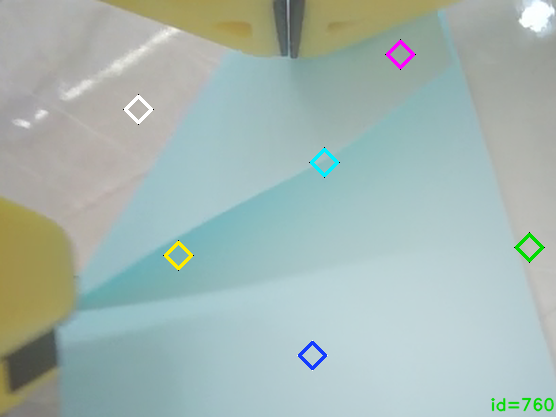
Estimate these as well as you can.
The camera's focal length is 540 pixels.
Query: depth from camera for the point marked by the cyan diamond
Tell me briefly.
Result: Estimated at 4.7 in.
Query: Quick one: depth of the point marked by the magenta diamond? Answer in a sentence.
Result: It's roughly 4.6 in from the lens.
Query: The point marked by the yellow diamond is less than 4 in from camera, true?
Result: No
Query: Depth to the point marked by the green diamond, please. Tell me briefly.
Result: Somewhere near 3.7 in.
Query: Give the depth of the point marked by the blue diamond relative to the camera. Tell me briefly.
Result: Estimated at 4.3 in.
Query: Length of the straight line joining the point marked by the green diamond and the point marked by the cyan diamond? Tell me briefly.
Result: Close to 1.8 in.
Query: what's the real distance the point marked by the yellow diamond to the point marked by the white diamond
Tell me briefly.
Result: ~1.8 in
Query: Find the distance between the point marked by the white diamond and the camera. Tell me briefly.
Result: 5.9 in, roughly.
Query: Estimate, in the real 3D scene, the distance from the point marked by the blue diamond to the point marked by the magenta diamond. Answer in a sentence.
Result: The distance is about 2.6 in.
